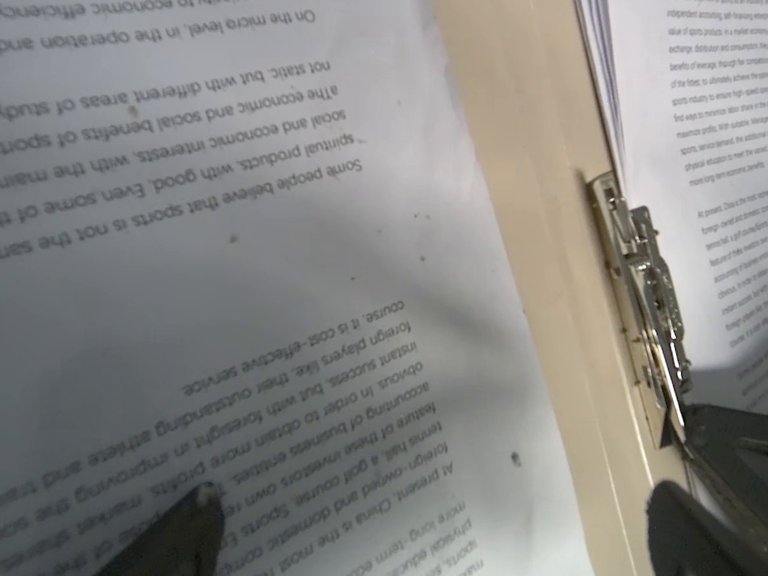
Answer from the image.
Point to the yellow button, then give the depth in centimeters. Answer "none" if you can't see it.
none
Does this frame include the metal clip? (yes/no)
Yes
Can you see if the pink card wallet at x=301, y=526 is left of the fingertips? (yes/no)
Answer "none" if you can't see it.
none
